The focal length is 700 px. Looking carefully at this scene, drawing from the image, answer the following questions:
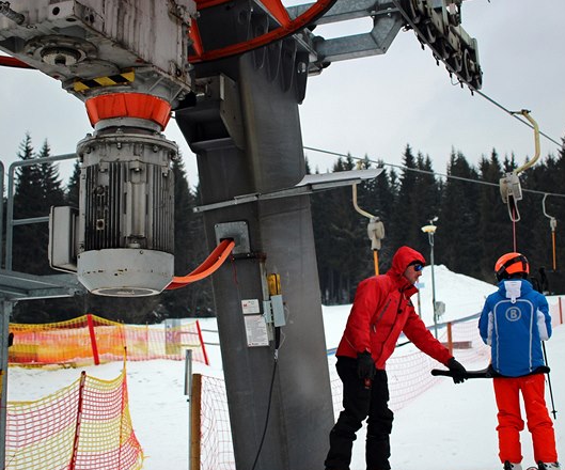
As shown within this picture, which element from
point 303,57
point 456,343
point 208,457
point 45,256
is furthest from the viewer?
point 45,256

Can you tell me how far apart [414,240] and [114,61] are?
60082mm

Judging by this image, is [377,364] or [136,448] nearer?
[377,364]

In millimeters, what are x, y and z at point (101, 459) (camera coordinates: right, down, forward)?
(-2231, 2778, 8743)

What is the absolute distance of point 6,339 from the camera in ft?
20.0

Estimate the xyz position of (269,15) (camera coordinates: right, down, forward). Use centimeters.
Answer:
(-11, -182, 582)

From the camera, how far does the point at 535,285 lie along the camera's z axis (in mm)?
6242

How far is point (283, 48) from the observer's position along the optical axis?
6.23 m

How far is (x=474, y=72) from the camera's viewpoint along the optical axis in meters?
8.36

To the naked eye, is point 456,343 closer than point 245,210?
No

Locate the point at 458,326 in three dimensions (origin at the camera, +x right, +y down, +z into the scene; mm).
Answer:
(6054, 3137, 24249)

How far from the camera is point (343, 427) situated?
5.43m

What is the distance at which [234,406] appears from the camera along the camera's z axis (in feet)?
18.9

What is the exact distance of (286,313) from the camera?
18.8ft

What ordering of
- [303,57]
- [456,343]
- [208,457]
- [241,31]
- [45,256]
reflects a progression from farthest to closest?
[45,256] → [456,343] → [208,457] → [303,57] → [241,31]

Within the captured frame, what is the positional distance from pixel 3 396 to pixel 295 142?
130 inches

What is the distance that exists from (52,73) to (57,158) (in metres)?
2.66

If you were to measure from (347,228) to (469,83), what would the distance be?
54.2m

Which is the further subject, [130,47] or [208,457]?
[208,457]

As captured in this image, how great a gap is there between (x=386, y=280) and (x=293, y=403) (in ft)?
4.07

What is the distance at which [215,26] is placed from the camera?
5.52m

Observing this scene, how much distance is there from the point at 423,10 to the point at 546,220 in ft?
170

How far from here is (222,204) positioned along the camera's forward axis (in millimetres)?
5689
